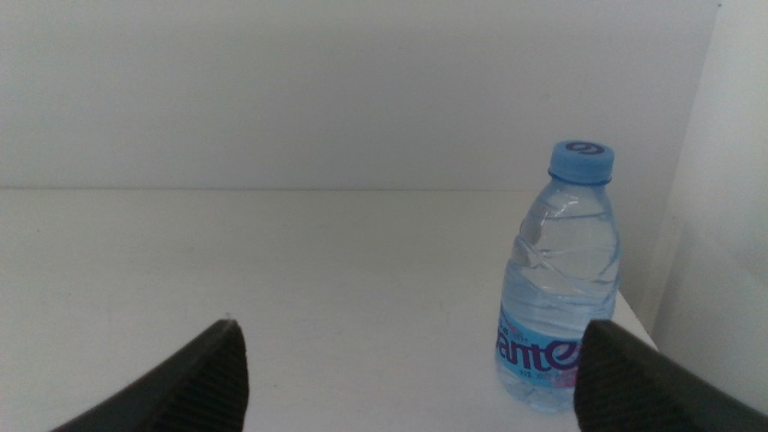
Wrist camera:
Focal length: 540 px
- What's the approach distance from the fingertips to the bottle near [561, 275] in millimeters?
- 166 mm in the pointing direction.
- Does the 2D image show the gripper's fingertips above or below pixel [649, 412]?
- In the 2D image, the gripper's fingertips are above pixel [649, 412].
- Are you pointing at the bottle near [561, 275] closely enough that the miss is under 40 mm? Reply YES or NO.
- NO
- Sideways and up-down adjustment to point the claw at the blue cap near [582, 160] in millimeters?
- Adjust 92 mm right and 2 mm up.
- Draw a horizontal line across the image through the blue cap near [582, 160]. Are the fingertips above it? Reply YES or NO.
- NO.
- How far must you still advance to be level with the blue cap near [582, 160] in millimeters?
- Around 166 mm to go.
